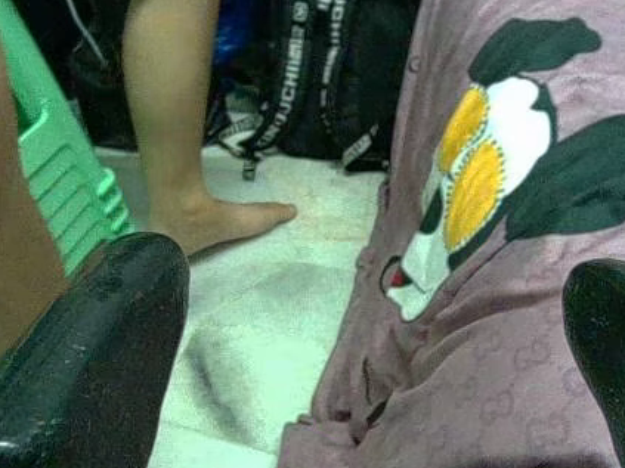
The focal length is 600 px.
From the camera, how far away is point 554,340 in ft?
0.71

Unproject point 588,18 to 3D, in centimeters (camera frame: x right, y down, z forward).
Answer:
(21.0, -16.4, 44.8)

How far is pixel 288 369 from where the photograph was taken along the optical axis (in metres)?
0.77

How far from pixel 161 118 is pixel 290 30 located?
1.137ft

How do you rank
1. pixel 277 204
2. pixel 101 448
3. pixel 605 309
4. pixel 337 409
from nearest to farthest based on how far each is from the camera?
pixel 101 448 < pixel 605 309 < pixel 337 409 < pixel 277 204

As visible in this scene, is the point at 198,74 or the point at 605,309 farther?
the point at 198,74

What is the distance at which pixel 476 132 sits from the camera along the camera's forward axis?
0.41 meters

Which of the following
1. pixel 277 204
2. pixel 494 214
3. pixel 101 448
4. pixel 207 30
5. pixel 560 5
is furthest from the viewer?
pixel 277 204

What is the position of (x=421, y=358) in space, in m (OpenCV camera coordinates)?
(0.062, 0.071, 0.339)

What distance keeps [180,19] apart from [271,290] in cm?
37.9

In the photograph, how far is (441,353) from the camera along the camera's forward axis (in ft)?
0.97

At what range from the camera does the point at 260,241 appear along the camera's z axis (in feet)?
3.15

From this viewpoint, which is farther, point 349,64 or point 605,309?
point 349,64

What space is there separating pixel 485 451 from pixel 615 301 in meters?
0.14

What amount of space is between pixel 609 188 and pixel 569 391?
131 millimetres

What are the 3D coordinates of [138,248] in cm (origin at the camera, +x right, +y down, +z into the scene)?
(-2.6, 0.2, 9.1)

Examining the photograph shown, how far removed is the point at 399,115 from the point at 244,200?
1.117 ft

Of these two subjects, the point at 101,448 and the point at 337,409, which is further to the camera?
the point at 337,409

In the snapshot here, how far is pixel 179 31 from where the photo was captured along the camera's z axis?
29.32 inches

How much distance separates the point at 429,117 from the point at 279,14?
1.799ft

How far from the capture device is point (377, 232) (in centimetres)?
89.6

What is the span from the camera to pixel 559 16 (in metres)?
0.46

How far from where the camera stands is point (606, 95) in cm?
35.1
